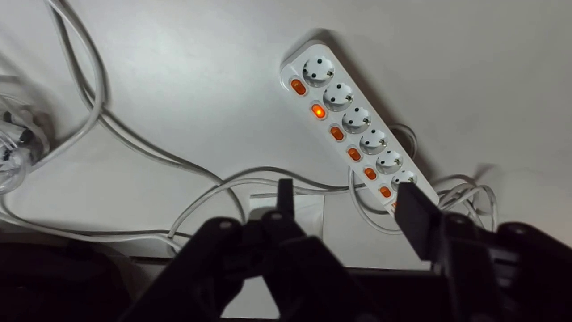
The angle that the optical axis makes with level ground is 59°.
